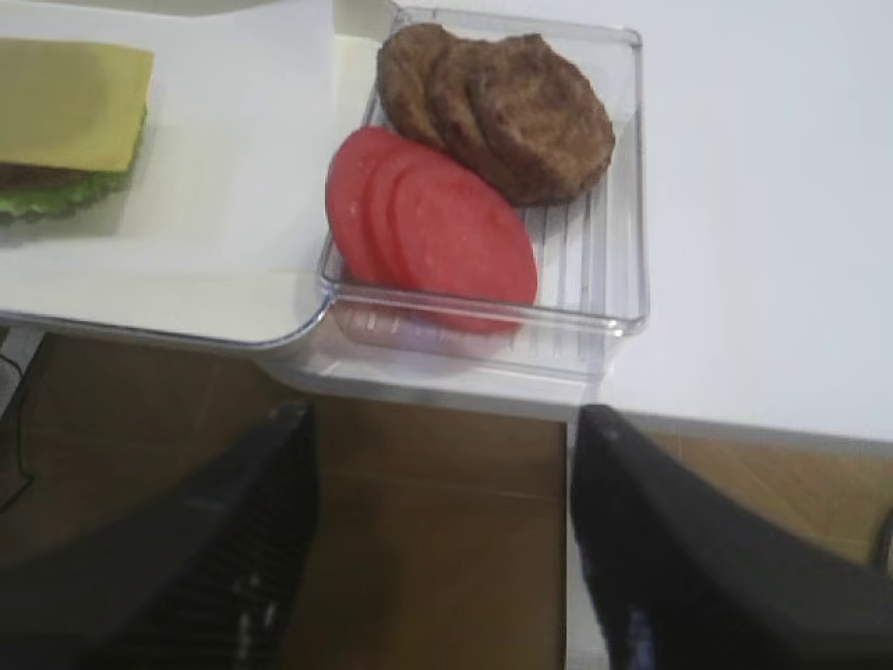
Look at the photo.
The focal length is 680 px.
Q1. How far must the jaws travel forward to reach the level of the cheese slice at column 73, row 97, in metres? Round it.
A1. 0.24

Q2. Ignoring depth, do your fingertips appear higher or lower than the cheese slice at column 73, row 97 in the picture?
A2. Lower

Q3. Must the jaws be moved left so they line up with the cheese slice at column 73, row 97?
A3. Yes

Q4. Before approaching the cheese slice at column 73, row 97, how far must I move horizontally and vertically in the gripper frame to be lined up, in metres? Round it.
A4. left by 0.18; up by 0.04

